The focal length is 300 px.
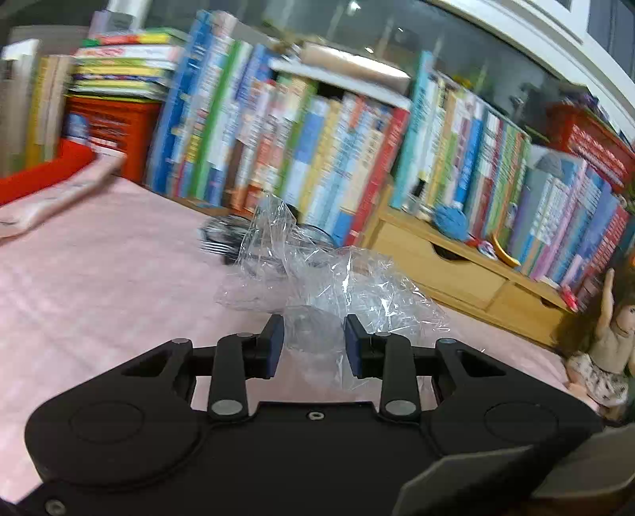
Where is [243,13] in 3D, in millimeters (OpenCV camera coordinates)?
(-178, -589, 548)

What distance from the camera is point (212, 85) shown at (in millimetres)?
367

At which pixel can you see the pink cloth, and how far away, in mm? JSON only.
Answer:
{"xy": [99, 278], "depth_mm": 233}

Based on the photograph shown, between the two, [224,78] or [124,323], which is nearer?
[124,323]

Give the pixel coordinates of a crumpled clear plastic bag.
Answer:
(337, 286)

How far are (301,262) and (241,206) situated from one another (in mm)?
332

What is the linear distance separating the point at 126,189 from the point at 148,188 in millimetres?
48

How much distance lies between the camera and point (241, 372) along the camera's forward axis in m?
0.075

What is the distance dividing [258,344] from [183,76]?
41.8 cm

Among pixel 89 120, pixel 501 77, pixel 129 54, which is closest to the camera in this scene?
pixel 129 54

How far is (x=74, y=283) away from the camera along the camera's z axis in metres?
0.213

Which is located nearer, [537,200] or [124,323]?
[124,323]

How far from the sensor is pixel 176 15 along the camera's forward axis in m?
0.551

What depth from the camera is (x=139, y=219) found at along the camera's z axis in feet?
1.120

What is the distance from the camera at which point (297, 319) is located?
0.491ft

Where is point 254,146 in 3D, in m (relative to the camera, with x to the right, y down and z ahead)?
(-0.091, -0.156, 0.422)

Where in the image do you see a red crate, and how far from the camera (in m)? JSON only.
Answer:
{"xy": [111, 123], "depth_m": 0.368}

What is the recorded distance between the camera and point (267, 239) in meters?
0.160

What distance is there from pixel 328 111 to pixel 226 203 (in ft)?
0.710

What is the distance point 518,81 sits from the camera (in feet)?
1.615
